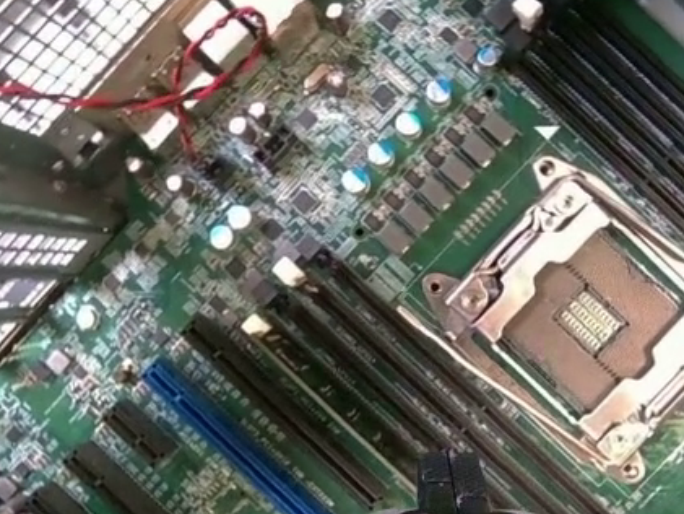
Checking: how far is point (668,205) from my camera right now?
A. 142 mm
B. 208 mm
B
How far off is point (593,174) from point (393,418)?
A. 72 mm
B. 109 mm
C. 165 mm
B
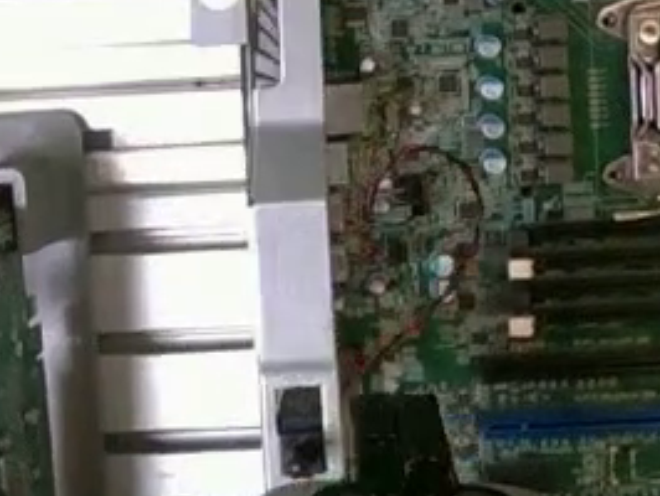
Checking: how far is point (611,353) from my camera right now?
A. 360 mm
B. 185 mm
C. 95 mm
A
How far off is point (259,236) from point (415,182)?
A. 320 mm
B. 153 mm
B
